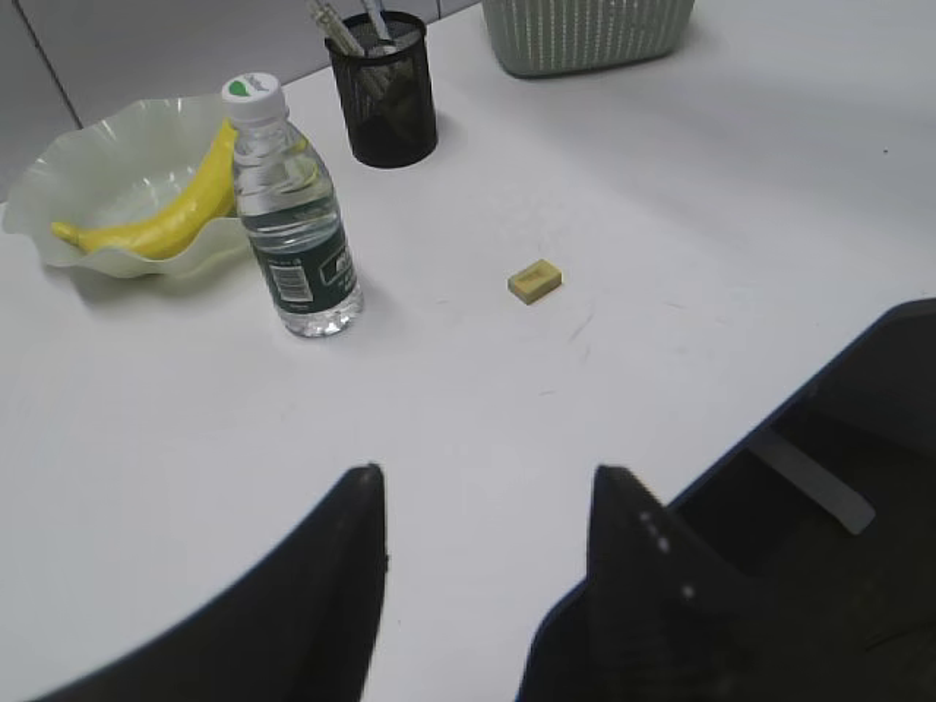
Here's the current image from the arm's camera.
- Pushing the bottle at (296, 220) from its left side in the image, would it travel toward the middle or the edge of the photo?
= the middle
- To make space for a caption beside the eraser at (533, 278), away from the bottle at (296, 220), should the image be padded on the right or left edge?
= right
